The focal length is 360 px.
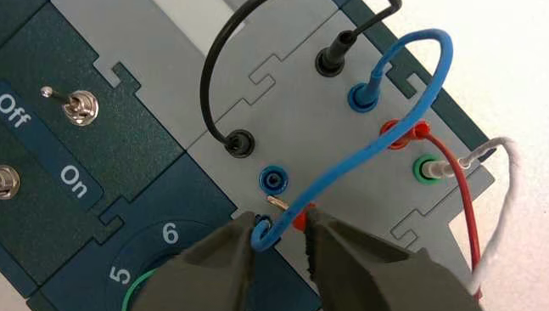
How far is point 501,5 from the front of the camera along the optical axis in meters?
0.244

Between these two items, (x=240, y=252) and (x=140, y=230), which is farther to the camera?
(x=140, y=230)

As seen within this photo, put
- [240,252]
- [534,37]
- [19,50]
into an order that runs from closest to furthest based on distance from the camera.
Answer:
[240,252]
[19,50]
[534,37]

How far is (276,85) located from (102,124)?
85 millimetres

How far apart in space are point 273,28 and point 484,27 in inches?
6.33

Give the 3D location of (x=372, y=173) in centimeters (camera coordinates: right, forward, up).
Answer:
(4.6, 17.2, -0.9)

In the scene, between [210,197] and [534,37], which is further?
[534,37]

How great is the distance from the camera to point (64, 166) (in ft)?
0.558

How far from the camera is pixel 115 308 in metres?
0.170

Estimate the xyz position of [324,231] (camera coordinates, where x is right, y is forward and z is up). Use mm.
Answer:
(15, 112, -24)

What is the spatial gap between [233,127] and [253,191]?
3.2 centimetres

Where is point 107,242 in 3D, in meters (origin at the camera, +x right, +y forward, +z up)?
(-0.081, 0.170, -0.042)

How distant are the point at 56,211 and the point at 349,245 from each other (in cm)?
14.4

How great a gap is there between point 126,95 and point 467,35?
220 mm

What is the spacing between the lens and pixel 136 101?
17.0 cm

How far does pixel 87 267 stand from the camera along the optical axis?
0.559 feet

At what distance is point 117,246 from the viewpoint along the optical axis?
0.170 m

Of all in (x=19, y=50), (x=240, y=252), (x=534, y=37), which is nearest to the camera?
(x=240, y=252)

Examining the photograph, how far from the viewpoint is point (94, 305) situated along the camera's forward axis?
170 mm

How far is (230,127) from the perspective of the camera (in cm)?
17.1

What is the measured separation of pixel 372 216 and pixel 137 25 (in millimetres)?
144

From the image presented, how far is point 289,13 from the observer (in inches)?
6.73
